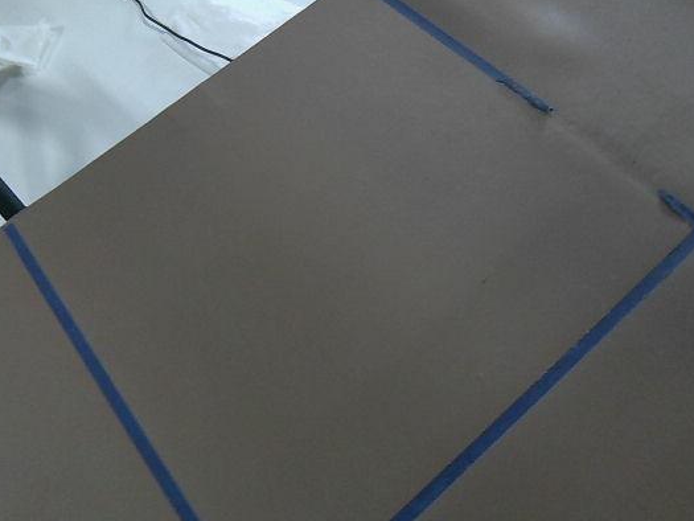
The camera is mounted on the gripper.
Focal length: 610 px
Please tell me the depth of the surface at (423, 306) as seen from the camera. I need it in mm.
Answer: approximately 450 millimetres
depth of the surface at (331, 447)
I need it in mm.
Answer: approximately 417 millimetres
Out of the surface at (481, 103) and the surface at (38, 483), which is closer in?
Answer: the surface at (38, 483)
What depth does the camera see the surface at (521, 226) at (mm)?
Answer: approximately 467 millimetres
